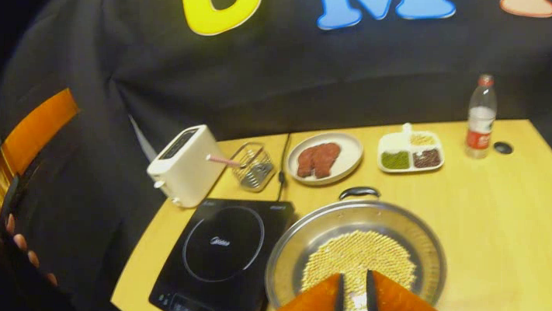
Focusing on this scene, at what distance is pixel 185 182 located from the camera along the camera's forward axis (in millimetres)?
627

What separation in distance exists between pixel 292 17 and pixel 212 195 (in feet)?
1.905

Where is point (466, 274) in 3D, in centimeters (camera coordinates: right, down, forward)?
(28.9, 22.1, 26.6)

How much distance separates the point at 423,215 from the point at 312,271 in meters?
0.245

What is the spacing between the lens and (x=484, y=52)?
1.342 feet

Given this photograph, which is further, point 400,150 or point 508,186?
point 400,150

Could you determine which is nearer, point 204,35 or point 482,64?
point 482,64

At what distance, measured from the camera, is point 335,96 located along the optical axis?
685 millimetres

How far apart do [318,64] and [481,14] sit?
46.2 centimetres

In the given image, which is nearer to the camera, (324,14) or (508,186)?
(508,186)

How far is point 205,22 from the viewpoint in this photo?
25.03 inches

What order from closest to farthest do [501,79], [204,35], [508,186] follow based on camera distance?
[508,186]
[501,79]
[204,35]

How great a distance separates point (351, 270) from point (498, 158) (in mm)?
469

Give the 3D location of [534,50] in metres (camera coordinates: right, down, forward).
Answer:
(0.610, -0.338, 0.313)

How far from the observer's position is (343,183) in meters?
0.566

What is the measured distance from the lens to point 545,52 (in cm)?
29.1

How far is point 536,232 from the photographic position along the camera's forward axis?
24.0 cm

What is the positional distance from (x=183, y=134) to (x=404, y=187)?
25.21 inches

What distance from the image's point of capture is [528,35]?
300mm

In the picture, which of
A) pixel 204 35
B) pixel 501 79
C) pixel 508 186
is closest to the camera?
pixel 508 186

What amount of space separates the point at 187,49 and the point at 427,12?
70.7 centimetres

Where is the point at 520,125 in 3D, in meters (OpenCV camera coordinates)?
(0.693, -0.120, 0.457)

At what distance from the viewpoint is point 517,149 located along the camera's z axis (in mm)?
403
